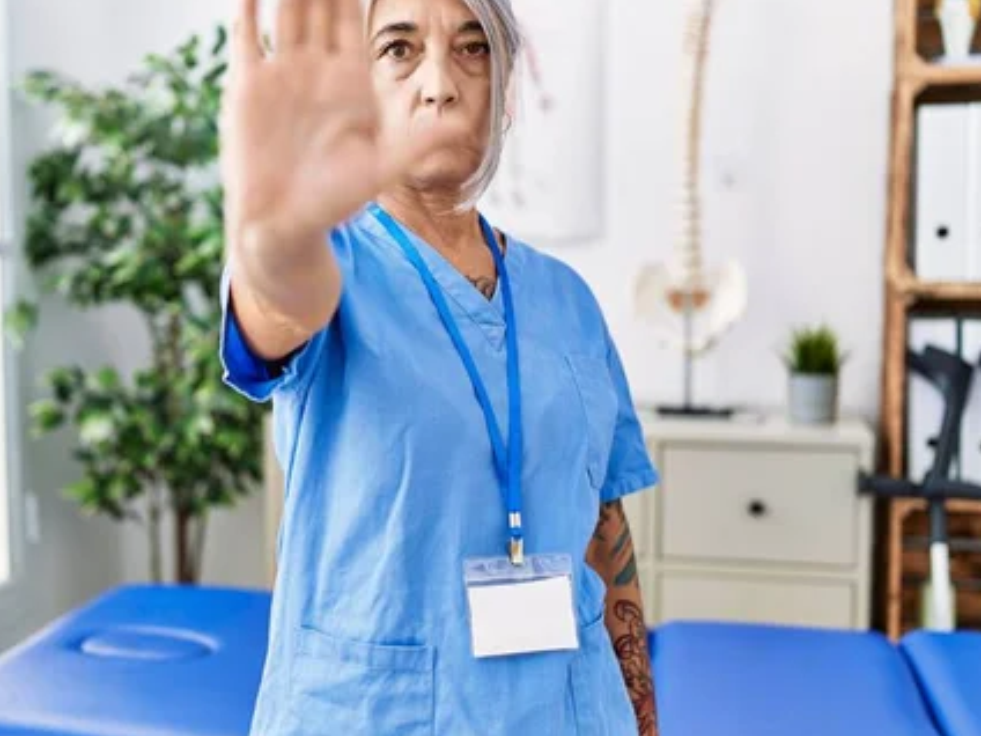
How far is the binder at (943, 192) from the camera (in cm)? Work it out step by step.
Endpoints: (942, 105), (940, 279)
Physical size ≈ 34.5 cm
Size in pixels = √((942 - 940)² + (279 - 105)²) = 174 px
Focal length ≈ 1260 px
Distance = focal length · physical size / size in pixels = 1260 · 34.5 / 174 = 249.8 cm
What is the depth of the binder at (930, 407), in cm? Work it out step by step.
Endpoints: (924, 316), (920, 478)
Physical size ≈ 32.6 cm
Size in pixels = √((924 - 920)² + (478 - 316)²) = 162 px
Distance = focal length · physical size / size in pixels = 1260 · 32.6 / 162 = 253.6 cm
